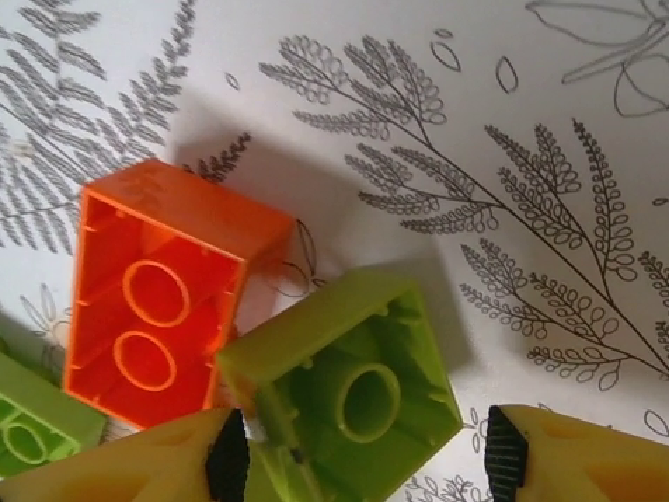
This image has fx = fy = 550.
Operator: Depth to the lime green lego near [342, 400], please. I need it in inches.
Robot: 3.5 inches
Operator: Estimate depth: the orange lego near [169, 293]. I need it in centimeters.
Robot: 10.1 centimeters
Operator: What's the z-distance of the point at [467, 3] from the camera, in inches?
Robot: 3.3 inches
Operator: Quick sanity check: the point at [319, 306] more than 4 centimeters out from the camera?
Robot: Yes
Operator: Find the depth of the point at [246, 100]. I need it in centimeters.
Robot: 10.2 centimeters
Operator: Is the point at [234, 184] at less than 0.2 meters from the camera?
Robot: Yes
